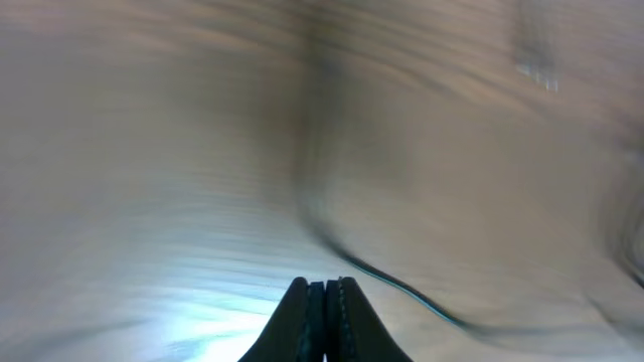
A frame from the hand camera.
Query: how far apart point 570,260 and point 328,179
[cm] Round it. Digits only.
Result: 22
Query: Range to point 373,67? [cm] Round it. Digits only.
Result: 25
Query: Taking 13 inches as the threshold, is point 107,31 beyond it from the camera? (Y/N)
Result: N
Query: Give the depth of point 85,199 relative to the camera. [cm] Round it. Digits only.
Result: 21
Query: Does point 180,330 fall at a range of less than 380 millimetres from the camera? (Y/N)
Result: Y
